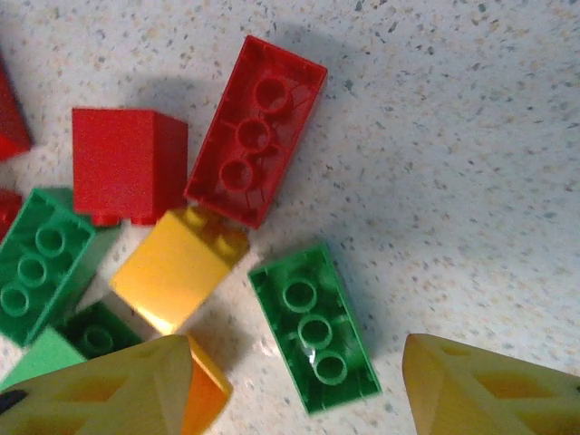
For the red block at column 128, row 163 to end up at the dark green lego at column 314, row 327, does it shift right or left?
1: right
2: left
1: right
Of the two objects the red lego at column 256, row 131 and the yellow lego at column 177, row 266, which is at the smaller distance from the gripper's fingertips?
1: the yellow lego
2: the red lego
1: the yellow lego
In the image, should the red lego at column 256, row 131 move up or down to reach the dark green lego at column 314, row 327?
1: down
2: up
1: down
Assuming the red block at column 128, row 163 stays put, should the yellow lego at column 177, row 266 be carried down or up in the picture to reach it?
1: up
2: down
1: up
